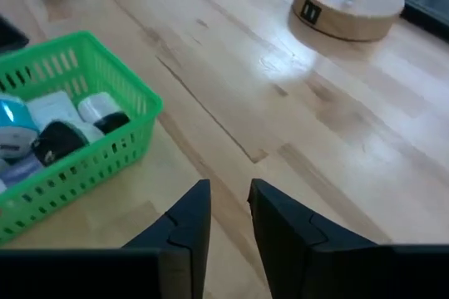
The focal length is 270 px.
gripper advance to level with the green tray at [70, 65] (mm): 141
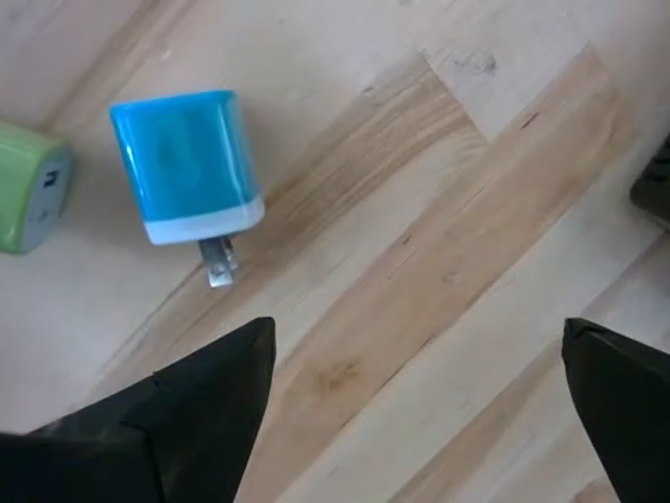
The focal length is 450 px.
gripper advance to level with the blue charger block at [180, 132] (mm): 11
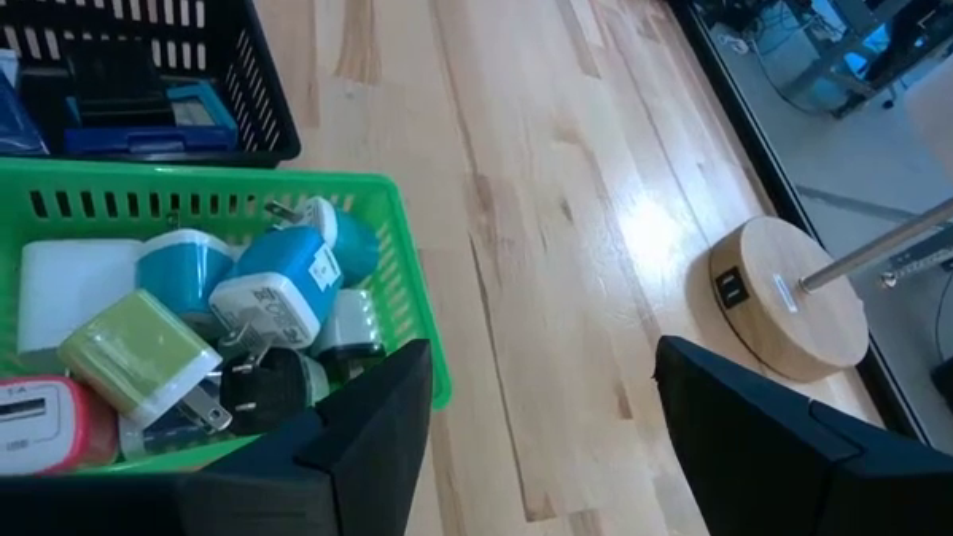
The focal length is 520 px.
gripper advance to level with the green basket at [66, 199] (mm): 91
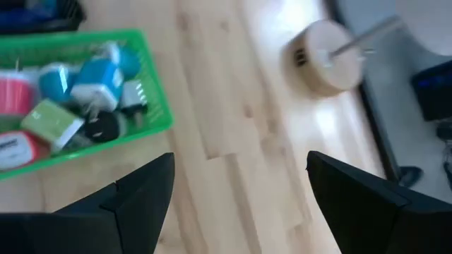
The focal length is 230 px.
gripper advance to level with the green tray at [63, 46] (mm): 138
